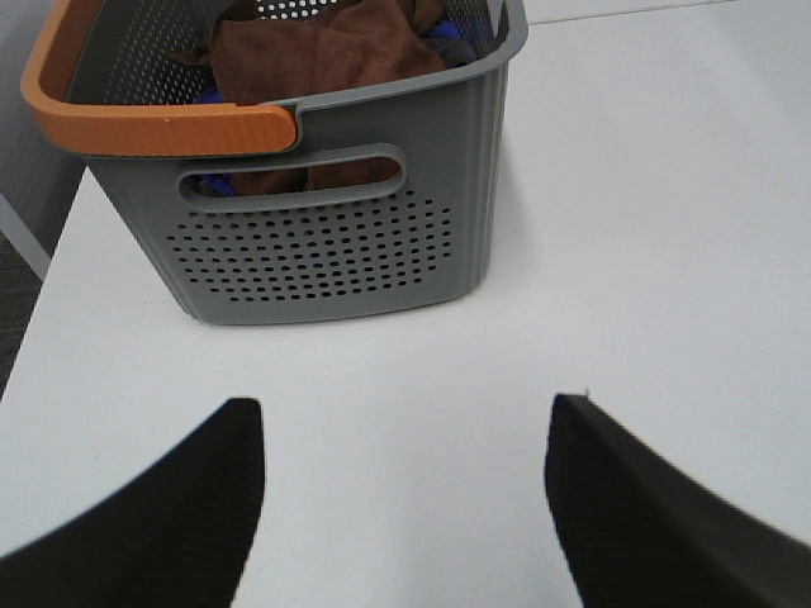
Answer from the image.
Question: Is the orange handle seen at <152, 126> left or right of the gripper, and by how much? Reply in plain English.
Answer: I'd say 11.4 cm left.

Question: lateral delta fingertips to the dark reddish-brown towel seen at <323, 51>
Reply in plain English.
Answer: 4.7 cm left.

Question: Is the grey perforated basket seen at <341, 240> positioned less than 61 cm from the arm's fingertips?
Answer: yep

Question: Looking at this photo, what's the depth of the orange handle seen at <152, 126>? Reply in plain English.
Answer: About 29.4 cm.

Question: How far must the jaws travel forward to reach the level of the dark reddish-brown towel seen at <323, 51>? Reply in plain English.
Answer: 33.9 cm ahead.

